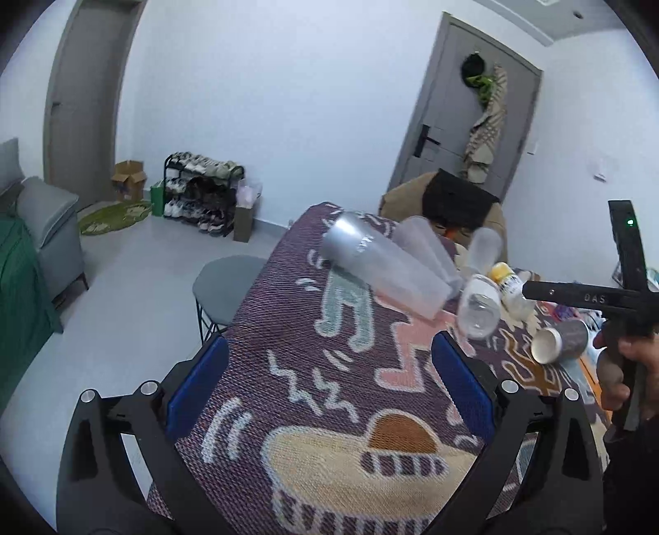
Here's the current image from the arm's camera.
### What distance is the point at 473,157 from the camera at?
Around 1.364 metres

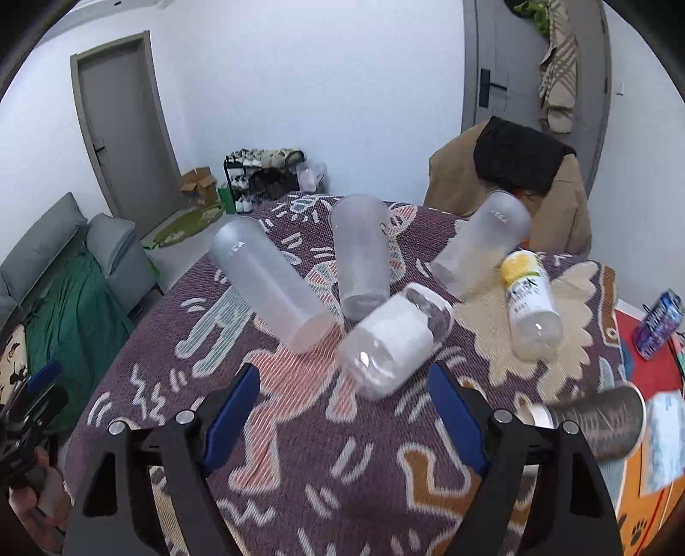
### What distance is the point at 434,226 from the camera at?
Around 0.379 metres

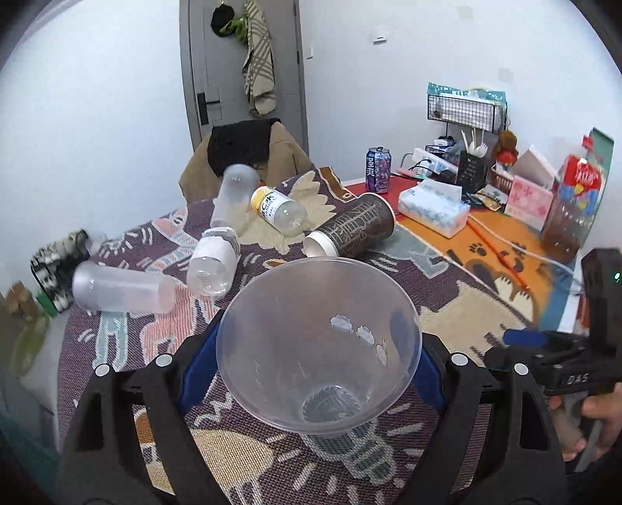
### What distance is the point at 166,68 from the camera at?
Around 1.026 metres

